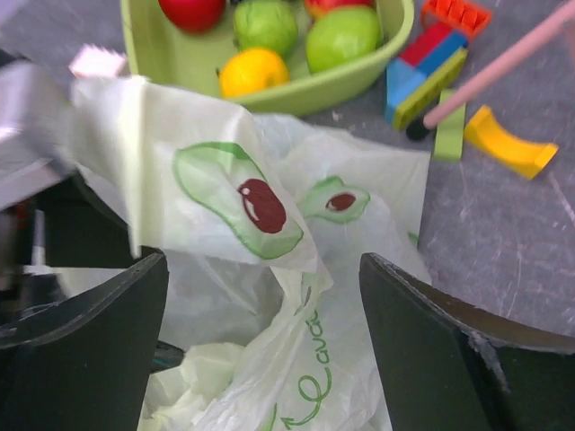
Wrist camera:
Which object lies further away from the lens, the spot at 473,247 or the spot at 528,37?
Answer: The spot at 473,247.
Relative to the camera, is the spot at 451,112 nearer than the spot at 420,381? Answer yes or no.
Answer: No.
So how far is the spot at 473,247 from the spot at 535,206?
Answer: Approx. 70 mm.
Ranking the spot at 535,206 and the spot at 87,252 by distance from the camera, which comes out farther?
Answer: The spot at 535,206.
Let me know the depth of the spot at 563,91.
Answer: Approx. 401 mm.
